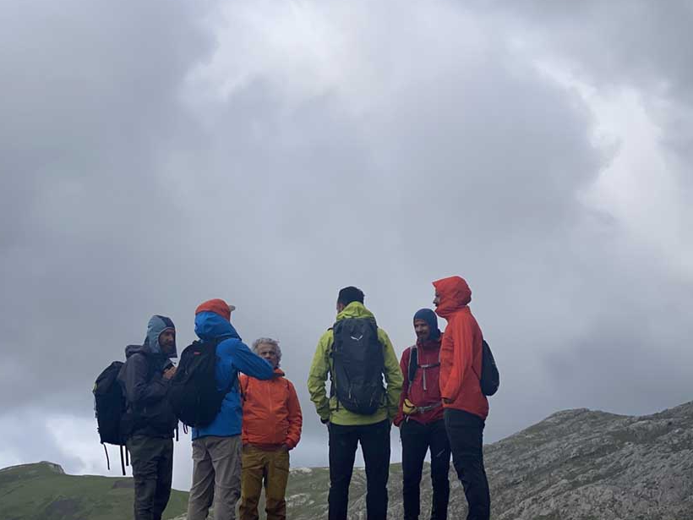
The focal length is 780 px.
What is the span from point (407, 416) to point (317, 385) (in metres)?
2.09

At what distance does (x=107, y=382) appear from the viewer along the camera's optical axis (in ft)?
40.3

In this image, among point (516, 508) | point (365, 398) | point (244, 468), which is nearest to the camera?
point (365, 398)

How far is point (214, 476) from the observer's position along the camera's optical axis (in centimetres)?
1192

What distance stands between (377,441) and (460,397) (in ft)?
4.57

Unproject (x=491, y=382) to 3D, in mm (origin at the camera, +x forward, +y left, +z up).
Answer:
(12332, -2219, -1906)

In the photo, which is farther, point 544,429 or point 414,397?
point 544,429

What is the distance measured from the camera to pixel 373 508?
442 inches

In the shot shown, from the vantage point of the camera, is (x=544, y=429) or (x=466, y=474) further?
(x=544, y=429)

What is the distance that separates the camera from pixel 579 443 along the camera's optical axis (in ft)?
112

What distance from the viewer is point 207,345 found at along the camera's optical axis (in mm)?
11795

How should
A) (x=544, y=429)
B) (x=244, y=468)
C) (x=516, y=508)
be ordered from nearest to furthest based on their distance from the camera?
(x=244, y=468) → (x=516, y=508) → (x=544, y=429)

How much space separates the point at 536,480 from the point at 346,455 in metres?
20.5

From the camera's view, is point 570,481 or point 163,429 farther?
point 570,481

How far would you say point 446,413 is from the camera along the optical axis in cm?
1191

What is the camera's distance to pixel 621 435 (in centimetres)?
3178

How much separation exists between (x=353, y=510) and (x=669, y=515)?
883 inches

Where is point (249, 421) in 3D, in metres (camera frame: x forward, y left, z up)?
(13.31, 1.66, -2.77)

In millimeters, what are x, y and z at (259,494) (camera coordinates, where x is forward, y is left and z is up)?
(13846, 1557, -4171)

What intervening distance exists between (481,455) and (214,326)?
176 inches

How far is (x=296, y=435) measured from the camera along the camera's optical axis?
44.6 feet

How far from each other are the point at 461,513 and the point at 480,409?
19.0 m

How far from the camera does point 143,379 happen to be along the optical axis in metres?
11.9
